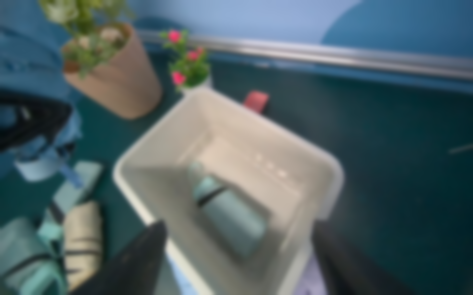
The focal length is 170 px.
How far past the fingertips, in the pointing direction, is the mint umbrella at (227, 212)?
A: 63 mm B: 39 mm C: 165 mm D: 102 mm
C

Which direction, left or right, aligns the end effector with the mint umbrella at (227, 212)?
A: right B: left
B

